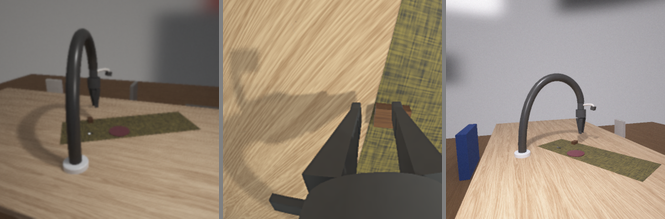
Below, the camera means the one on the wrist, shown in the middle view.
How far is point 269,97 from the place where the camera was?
274 mm

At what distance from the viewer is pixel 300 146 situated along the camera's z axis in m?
0.30

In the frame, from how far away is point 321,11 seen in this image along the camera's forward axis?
204 millimetres

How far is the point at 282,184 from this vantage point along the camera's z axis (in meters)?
0.36

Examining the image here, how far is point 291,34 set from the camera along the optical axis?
0.23m

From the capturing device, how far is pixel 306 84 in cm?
25.1

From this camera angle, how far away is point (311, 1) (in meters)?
0.20

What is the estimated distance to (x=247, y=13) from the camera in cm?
22.6

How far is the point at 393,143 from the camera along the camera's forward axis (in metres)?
0.27
